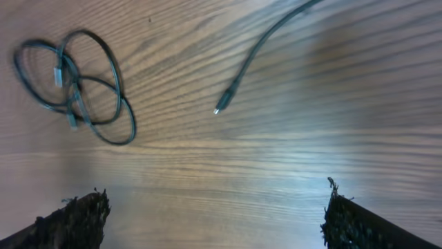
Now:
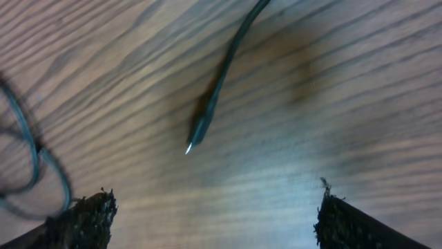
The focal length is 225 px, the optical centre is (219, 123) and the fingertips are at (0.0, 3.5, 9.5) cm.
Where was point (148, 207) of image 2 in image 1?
[183, 146]
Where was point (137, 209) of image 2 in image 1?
[175, 147]
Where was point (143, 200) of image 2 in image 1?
[181, 141]
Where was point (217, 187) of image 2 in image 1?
[231, 140]
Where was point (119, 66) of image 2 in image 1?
[181, 52]
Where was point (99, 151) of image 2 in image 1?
[158, 104]
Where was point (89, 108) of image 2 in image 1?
[157, 76]
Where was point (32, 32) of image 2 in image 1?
[132, 25]
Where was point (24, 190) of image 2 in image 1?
[106, 123]
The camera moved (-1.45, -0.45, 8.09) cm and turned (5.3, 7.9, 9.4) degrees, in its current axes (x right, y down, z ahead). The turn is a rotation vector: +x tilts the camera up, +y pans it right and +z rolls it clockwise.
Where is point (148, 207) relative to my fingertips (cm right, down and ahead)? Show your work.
Match in image 1: (183, 146)
Lens distortion: small
Corrected for the turn = (183, 146) rotated by (-5.3, -7.9, -9.4) degrees = (156, 177)
Shift in y = 177 - 207 = -30 px
Pixels from centre = 177 - 123 = 54 px
Depth = (focal length * move down - pixels from centre * move ahead) / shift = (225 * (-0.45) - 54 * 8.09) / (-30) = (-101.25 - 436.86) / (-30) = -538.11 / (-30) = 17.9 cm
Right of the camera = (x - centre x) * depth / focal length = (148 - 219) * 17.9 / 225 = -5.6 cm
Down from the camera = (y - centre y) * depth / focal length = (207 - 123) * 17.9 / 225 = 6.7 cm
Offset = (right, down, depth) - fingertips = (-5.6, 6.7, 17.9) - (0.0, 3.5, 9.5) = (-5.6, 3.2, 8.4) cm
Would closing now pinch that exact spot? no
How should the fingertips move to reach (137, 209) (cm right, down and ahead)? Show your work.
Match in image 1: (175, 147)
Lens distortion: small
Corrected for the turn = (175, 147) rotated by (-5.3, -7.9, -9.4) degrees = (147, 179)
Shift in y = 179 - 209 = -30 px
Pixels from centre = 179 - 123 = 56 px
Depth = (focal length * move down - pixels from centre * move ahead) / shift = (225 * (-0.45) - 56 * 8.09) / (-30) = (-101.25 - 453.04) / (-30) = -554.29 / (-30) = 18.5 cm
Right of the camera = (x - centre x) * depth / focal length = (137 - 219) * 18.5 / 225 = -6.7 cm
Down from the camera = (y - centre y) * depth / focal length = (209 - 123) * 18.5 / 225 = 7.1 cm
Offset = (right, down, depth) - fingertips = (-6.7, 7.1, 18.5) - (0.0, 3.5, 9.5) = (-6.7, 3.6, 9.0) cm
Would closing now pinch that exact spot? no
